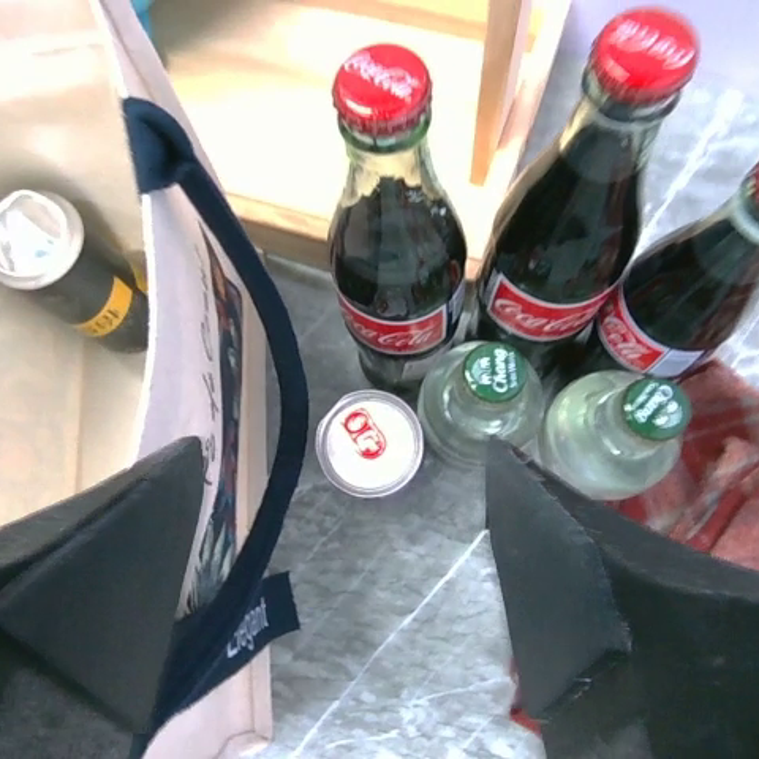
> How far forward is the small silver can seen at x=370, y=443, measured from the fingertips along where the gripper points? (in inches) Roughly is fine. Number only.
3
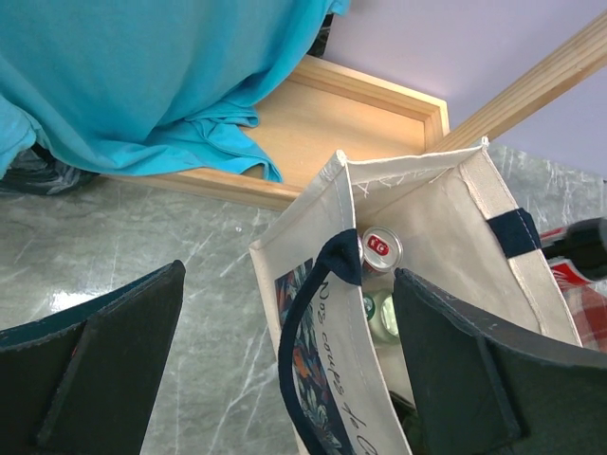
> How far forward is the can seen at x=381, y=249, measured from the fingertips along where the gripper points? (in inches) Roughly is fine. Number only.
6
